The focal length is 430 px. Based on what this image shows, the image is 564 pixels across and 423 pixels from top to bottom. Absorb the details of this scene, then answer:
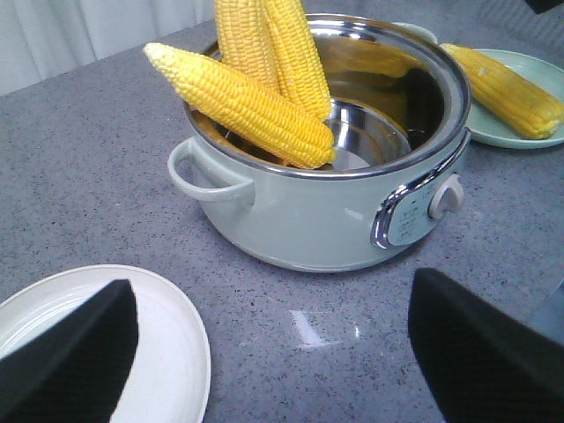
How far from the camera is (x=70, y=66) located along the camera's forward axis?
654mm

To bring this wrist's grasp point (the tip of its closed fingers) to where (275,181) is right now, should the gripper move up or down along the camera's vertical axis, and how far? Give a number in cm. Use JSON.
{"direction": "up", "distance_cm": 3.7}

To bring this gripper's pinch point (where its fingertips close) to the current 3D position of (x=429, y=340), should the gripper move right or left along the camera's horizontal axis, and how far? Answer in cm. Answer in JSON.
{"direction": "right", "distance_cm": 3.9}

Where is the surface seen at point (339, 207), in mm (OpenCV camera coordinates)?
(49, 12, 313)

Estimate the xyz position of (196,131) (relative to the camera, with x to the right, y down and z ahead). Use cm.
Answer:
(-5.8, -4.5, 33.2)

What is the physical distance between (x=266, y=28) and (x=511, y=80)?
0.309 metres

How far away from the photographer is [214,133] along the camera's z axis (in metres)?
0.337

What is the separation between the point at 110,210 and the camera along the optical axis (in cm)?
46.1

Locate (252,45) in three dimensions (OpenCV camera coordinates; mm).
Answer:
(-17, -126, 377)

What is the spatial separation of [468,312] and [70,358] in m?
0.081

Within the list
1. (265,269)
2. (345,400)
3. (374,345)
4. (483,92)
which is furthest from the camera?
(483,92)

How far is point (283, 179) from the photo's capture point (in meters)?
0.302

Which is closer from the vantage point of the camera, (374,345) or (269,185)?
(269,185)

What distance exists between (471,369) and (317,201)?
0.726ft

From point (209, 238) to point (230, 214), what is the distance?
3.36 inches

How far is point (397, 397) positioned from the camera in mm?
326

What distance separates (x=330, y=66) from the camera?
0.459 metres

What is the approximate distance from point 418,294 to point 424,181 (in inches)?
8.44

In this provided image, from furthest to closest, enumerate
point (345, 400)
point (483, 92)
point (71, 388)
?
point (483, 92) > point (345, 400) > point (71, 388)

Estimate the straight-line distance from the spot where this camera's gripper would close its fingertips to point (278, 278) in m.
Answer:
0.281

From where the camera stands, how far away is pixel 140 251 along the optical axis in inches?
16.64

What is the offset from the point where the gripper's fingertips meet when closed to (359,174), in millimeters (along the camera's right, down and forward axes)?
(59, -42, 175)

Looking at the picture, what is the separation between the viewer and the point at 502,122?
0.528 m

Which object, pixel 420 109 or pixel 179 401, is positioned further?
pixel 420 109

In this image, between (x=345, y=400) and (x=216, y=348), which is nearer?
(x=345, y=400)

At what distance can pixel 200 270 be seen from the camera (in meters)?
0.405

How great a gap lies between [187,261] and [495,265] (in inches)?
11.25
